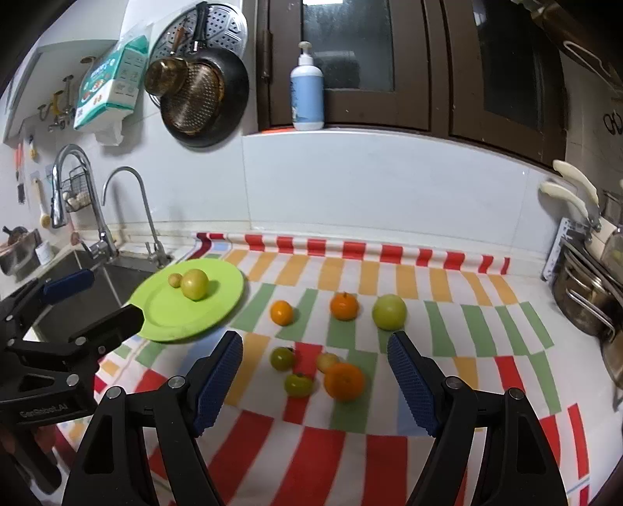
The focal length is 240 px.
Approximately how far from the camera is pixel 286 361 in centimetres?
25.4

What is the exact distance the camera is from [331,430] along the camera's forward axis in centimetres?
19.6

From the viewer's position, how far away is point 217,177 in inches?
18.32

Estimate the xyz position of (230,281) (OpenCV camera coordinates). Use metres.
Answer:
(-0.145, 0.023, 0.394)

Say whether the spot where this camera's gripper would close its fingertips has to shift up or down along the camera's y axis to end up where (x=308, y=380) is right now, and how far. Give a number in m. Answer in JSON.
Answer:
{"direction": "down", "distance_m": 0.080}

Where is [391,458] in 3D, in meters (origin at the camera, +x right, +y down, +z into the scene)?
(0.071, 0.178, 0.164)

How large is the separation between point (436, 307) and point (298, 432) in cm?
27.7

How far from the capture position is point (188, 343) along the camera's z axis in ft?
0.95

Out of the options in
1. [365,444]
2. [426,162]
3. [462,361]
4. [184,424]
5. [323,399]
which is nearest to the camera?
[184,424]

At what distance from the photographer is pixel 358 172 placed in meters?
0.41

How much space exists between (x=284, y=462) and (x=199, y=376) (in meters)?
0.17

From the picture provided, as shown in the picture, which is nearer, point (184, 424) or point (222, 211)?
point (184, 424)

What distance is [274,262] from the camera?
1.548 feet

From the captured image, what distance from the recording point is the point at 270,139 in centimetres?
40.4

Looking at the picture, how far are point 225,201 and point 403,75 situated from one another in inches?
18.40

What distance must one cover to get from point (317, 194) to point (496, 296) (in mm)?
398

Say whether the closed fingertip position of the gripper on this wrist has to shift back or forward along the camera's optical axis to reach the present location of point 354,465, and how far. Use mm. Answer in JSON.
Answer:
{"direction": "forward", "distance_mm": 33}

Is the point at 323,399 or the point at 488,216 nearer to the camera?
the point at 323,399

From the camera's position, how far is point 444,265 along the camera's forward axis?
435mm

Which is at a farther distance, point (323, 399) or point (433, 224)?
point (433, 224)

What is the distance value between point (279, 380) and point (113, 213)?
0.79m

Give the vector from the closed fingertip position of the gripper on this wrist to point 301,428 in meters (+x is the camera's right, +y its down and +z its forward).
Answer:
(-0.015, 0.122, 0.070)

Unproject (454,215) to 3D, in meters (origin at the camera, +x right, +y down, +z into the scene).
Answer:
(0.273, -0.102, 0.405)

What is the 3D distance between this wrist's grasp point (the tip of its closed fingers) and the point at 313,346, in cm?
17.5

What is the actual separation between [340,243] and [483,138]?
394 millimetres

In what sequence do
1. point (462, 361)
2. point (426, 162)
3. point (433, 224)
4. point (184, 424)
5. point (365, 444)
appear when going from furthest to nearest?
point (433, 224) > point (426, 162) > point (462, 361) > point (365, 444) > point (184, 424)

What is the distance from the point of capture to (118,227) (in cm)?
60.7
